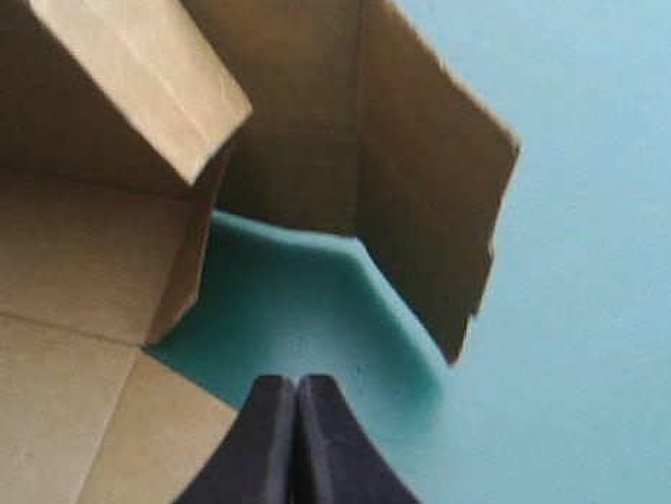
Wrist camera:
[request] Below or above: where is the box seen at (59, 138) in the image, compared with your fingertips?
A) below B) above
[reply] B
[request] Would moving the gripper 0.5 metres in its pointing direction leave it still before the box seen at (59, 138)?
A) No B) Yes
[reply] A
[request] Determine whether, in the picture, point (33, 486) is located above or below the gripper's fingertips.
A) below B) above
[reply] A
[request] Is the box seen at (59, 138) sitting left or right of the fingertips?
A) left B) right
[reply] A
